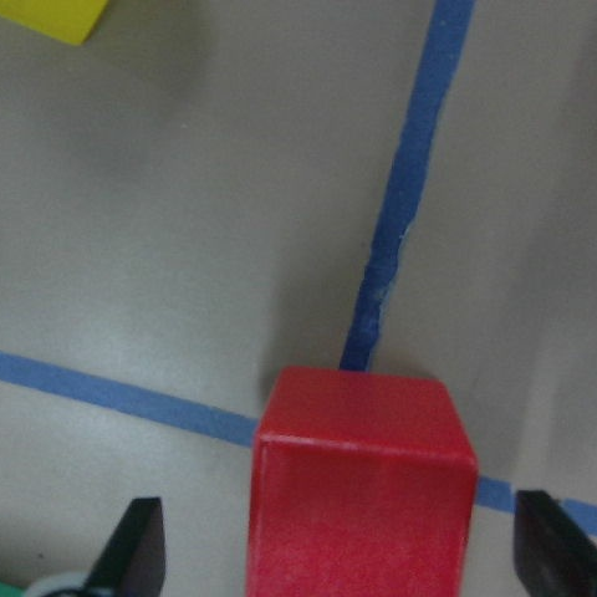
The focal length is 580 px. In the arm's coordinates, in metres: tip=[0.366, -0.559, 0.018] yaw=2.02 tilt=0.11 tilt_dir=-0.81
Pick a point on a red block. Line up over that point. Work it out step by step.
Red block: at (366, 478)
Going straight down, the gripper lands at: (334, 506)
Gap right in the picture ≈ 0.008 m
Gap up in the picture ≈ 0.022 m
Picture right, in the arm's axes = (cos(yaw), sin(yaw)) = (cos(2.02), sin(2.02)) = (-0.434, 0.901)
Picture up, in the arm's axes = (-sin(yaw), cos(yaw)) = (-0.901, -0.434)
Move = gap right × picture right + gap up × picture up = 0.008 × (-0.434, 0.901) + 0.022 × (-0.901, -0.434) = (-0.023, -0.002) m
Target = tip + move = (0.366, -0.559) + (-0.023, -0.002) = (0.343, -0.561) m
Distance to move = √((-0.023)² + (-0.002)²) = 0.023 m
Lined up to begin with (within 0.02 m)? 0.023 ≥ 0.02, so no
